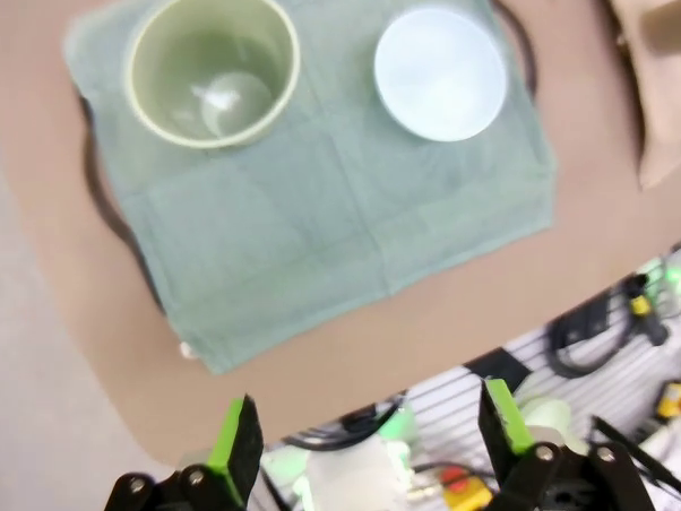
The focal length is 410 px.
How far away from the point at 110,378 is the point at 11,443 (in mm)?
1421

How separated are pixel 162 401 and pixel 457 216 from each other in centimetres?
34.8

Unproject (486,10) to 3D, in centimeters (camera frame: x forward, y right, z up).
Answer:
(33.3, 14.1, 23.8)

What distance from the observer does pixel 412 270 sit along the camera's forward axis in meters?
0.393

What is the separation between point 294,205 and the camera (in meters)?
0.358

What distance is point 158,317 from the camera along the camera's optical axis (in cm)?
36.0

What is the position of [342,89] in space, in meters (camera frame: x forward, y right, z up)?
(0.341, 0.001, 0.145)

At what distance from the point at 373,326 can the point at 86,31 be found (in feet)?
1.316

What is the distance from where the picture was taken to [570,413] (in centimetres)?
67.6

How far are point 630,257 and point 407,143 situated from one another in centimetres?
34.6

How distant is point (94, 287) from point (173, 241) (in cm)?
9.6

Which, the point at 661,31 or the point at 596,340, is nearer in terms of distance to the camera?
the point at 661,31

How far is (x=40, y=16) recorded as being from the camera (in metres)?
0.277

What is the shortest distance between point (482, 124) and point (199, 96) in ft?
0.782

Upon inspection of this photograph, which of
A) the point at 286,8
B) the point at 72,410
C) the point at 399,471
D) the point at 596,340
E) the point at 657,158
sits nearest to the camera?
the point at 286,8

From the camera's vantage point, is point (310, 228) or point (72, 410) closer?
point (310, 228)

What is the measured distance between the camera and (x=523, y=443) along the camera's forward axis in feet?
0.307

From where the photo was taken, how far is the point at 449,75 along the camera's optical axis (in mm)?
305

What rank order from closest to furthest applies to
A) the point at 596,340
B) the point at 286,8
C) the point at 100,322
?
the point at 286,8
the point at 100,322
the point at 596,340

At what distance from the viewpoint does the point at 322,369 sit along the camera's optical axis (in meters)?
0.401

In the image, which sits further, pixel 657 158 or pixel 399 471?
pixel 399 471

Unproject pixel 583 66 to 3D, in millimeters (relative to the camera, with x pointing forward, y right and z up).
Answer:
(378, 276, 217)

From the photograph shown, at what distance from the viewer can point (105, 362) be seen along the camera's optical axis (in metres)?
0.360
